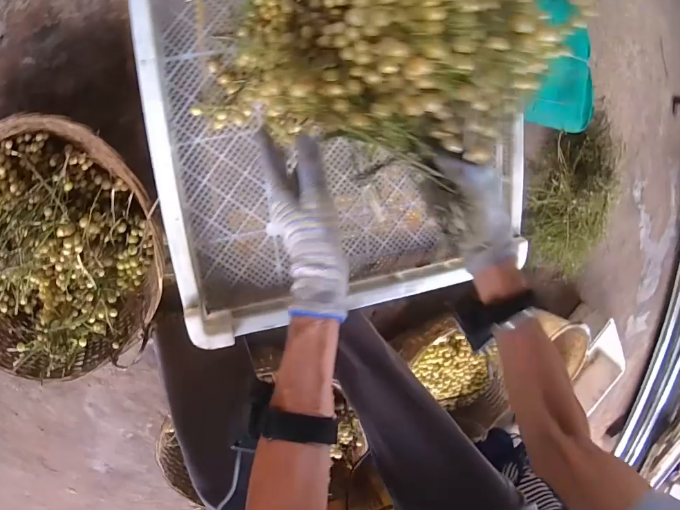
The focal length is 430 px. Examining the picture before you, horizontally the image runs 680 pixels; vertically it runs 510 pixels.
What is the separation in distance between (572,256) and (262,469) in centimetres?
121.4

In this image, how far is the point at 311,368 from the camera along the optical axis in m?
0.34

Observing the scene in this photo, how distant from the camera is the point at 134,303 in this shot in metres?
0.76

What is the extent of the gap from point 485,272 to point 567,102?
0.75 m

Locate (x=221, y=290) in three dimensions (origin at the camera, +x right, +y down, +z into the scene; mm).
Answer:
(-176, 53, 614)

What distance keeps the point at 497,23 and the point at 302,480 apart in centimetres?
43.7

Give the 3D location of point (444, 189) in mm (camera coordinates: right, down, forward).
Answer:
(108, -66, 424)

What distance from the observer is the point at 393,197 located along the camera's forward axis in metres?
0.68

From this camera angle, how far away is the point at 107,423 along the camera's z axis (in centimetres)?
95.5

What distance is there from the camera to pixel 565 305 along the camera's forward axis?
1.42m

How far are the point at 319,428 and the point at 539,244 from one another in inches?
43.31

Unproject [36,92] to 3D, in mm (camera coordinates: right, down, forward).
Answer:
(-610, -343, 659)

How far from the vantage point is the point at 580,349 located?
1.31 meters

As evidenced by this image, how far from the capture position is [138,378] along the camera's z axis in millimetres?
950

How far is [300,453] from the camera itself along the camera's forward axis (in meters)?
0.31

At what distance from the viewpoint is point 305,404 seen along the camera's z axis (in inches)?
12.68
